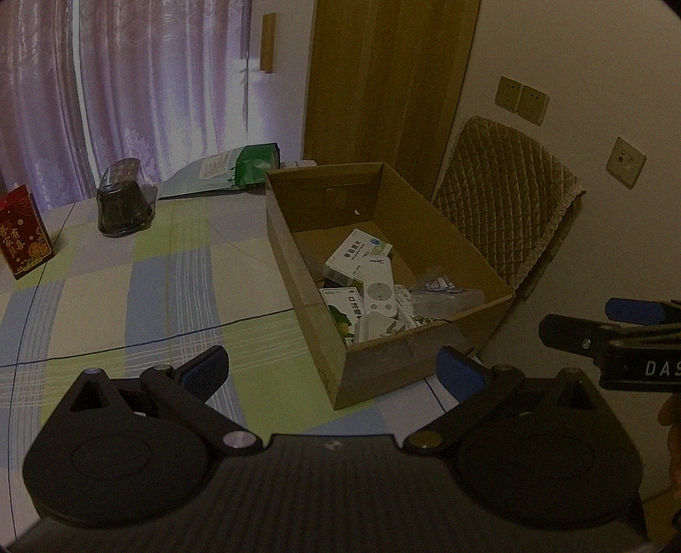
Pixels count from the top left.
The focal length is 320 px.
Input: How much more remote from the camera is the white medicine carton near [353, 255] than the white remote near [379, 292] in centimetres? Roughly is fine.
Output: 7 centimetres
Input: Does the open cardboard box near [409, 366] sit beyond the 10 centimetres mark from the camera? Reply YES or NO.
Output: YES
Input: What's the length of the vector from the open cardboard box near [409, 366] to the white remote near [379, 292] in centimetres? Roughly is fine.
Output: 11 centimetres
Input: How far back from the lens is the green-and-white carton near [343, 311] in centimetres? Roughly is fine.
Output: 39 centimetres
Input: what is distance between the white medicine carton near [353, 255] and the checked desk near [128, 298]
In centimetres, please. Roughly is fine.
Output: 36 centimetres
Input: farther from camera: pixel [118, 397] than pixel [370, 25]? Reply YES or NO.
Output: NO
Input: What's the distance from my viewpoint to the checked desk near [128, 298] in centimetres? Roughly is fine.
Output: 41 centimetres
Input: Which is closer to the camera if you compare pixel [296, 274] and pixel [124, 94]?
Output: pixel [296, 274]
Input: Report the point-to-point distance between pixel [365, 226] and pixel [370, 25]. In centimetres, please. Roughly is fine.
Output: 50 centimetres
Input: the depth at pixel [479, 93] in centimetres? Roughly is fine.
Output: 76 centimetres
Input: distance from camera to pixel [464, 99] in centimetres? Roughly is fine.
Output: 82 centimetres
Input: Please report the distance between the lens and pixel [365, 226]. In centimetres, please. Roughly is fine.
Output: 60 centimetres
